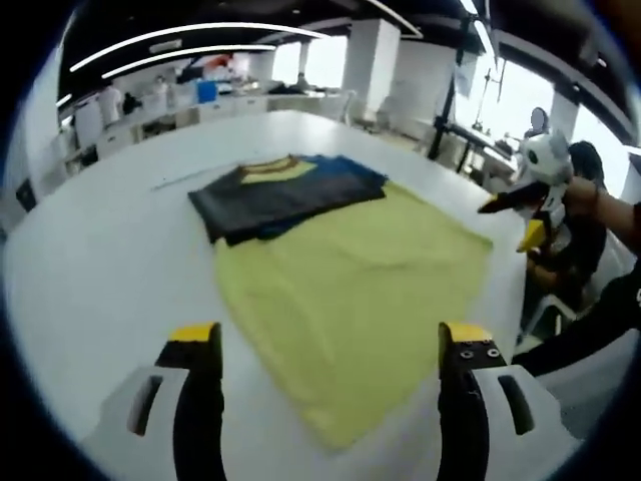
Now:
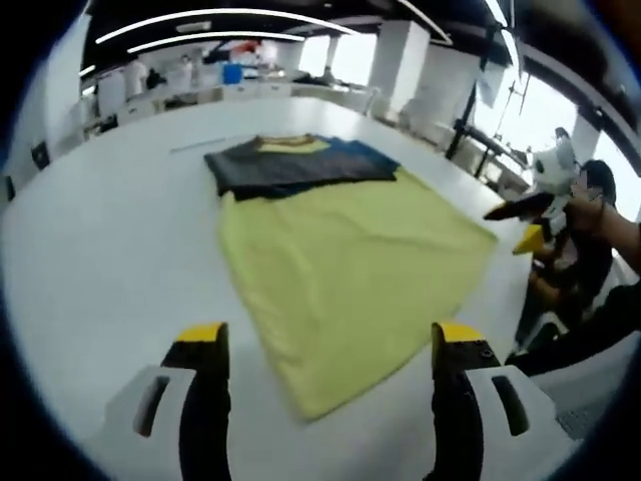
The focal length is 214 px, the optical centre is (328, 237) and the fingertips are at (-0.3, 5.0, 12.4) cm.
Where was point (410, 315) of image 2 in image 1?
[416, 341]
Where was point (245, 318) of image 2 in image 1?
[257, 366]
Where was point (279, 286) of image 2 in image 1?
[287, 333]
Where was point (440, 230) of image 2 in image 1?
[437, 245]
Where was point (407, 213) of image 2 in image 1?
[401, 234]
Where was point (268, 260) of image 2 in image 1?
[271, 307]
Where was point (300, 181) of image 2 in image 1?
[290, 215]
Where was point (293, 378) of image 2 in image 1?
[313, 415]
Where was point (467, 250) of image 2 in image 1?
[464, 260]
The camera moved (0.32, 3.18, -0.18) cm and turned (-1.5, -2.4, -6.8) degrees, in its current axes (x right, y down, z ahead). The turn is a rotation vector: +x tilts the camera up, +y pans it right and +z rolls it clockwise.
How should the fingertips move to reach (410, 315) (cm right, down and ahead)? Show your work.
Same point in image 1: (416, 341)
Lens distortion: too large to triangulate
Depth ≈ 16.3 cm
Right of the camera ≈ 6.9 cm
Down from the camera ≈ 6.6 cm
Offset = (right, down, depth) − fingertips = (6.9, 6.6, 16.3) − (-0.3, 5.0, 12.4) = (7.2, 1.6, 3.9) cm
Between the fingers? no
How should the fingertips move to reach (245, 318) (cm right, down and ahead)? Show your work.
Same point in image 1: (257, 366)
Lens distortion: too large to triangulate
Depth ≈ 13.8 cm
Right of the camera ≈ -6.0 cm
Down from the camera ≈ 5.8 cm
Offset = (right, down, depth) − fingertips = (-6.0, 5.8, 13.8) − (-0.3, 5.0, 12.4) = (-5.7, 0.8, 1.4) cm
Between the fingers? no
